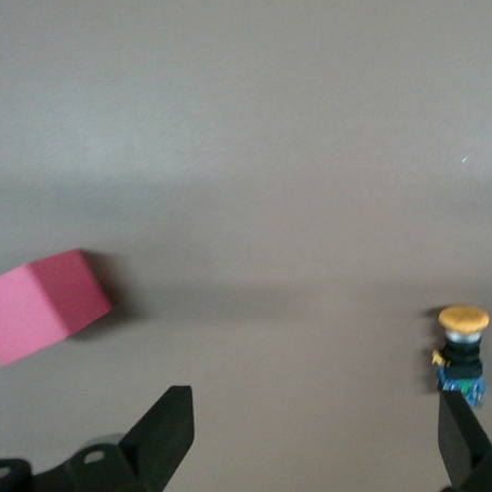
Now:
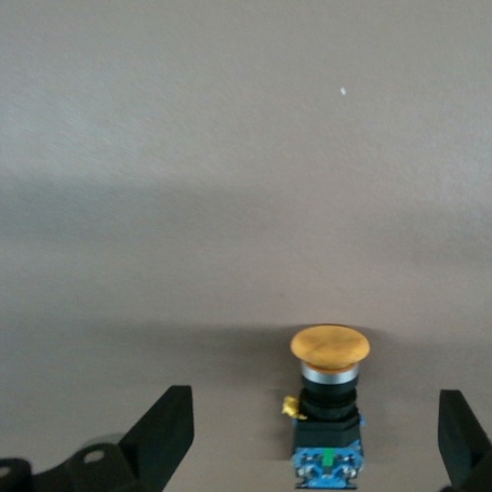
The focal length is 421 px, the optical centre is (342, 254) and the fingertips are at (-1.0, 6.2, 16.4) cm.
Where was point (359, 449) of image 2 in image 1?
[483, 381]
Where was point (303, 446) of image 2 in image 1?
[449, 378]
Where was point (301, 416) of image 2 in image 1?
[447, 362]
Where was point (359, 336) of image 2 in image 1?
[481, 312]
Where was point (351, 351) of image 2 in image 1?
[478, 323]
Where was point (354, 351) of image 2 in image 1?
[479, 323]
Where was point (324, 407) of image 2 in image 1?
[462, 355]
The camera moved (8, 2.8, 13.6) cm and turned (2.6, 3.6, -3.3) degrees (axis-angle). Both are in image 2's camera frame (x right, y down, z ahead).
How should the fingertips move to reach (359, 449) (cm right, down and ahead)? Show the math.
Match in image 1: (483, 381)
Lens distortion: small
Without the rotation = (483, 381) rotated by (-2.6, -3.6, 3.3) degrees = (448, 407)
Parallax in x = 448 - 359 = 89 px
Pixels from centre = 448 - 342 = 106 px
Depth = (focal length * move right - pixels from centre * move ahead) / parallax = (421 * 8 - 106 * 13.6) / 89 = (3368 - 1441.6) / 89 = 1926.4 / 89 = 21.6 cm
Right of the camera = (x - centre x) * depth / focal length = (359 - 342) * 21.6 / 421 = 0.9 cm
Down from the camera = (y - centre y) * depth / focal length = (449 - 254) * 21.6 / 421 = 10.0 cm
Offset = (right, down, depth) - fingertips = (0.9, 10.0, 21.6) - (-1.0, 6.2, 16.4) = (1.9, 3.8, 5.2) cm
Between the fingers? no
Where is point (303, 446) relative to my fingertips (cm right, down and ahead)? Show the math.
Match in image 1: (449, 378)
Lens distortion: small
Without the rotation = (449, 378) rotated by (-2.6, -3.6, 3.3) degrees = (415, 402)
Parallax in x = 415 - 303 = 112 px
Pixels from centre = 415 - 342 = 73 px
Depth = (focal length * move right - pixels from centre * move ahead) / parallax = (421 * 8 - 73 * 13.6) / 112 = (3368 - 992.8) / 112 = 2375.2 / 112 = 21.2 cm
Right of the camera = (x - centre x) * depth / focal length = (303 - 342) * 21.2 / 421 = -2.0 cm
Down from the camera = (y - centre y) * depth / focal length = (446 - 254) * 21.2 / 421 = 9.7 cm
Offset = (right, down, depth) - fingertips = (-2.0, 9.7, 21.2) - (-1.0, 6.2, 16.4) = (-1.0, 3.5, 4.8) cm
Between the fingers? no
